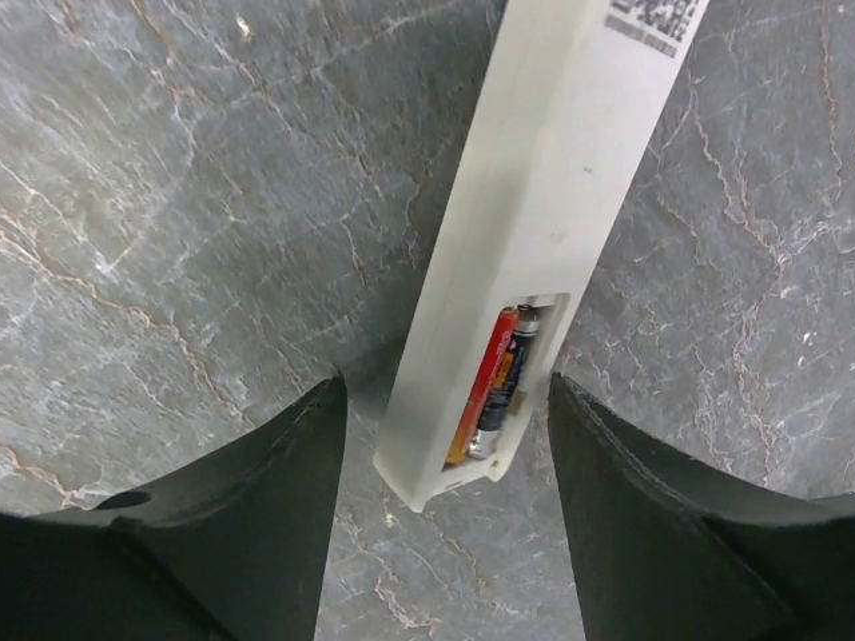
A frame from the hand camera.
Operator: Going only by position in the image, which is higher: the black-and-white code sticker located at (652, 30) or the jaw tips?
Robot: the black-and-white code sticker located at (652, 30)
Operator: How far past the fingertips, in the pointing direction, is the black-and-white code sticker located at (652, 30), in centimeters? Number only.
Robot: 2.1
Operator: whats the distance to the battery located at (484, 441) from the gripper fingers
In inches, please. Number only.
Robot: 0.7
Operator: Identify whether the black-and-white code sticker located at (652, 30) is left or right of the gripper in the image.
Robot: right
